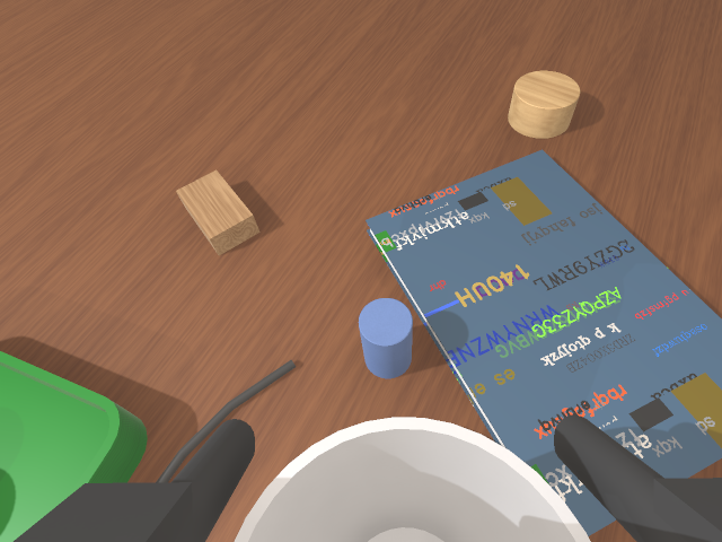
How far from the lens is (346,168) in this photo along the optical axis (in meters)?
0.32

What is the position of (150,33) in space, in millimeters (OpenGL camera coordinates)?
(-204, 230, -445)

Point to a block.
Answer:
[218,212]

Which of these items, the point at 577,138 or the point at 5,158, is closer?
the point at 577,138

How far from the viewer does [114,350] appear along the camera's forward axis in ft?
0.82

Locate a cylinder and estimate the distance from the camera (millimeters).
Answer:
[386,337], 200 millimeters

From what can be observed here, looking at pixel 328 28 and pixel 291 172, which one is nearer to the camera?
pixel 291 172

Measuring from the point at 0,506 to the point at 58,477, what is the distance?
1.00 inches

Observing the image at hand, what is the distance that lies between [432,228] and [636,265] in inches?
4.30

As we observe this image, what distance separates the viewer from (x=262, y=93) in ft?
1.23

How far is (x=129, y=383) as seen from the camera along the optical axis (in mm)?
239

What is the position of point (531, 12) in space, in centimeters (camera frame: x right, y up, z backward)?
(15.3, 23.1, -41.2)

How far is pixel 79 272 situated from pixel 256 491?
17.9 cm

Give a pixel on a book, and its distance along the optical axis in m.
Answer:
(560, 322), 0.228 m

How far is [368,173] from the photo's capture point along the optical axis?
12.33 inches

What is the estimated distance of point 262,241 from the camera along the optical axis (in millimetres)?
287

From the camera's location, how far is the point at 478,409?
0.711 feet

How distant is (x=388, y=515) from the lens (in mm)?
173

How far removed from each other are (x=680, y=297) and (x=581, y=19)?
0.29 metres

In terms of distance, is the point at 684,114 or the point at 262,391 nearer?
the point at 262,391
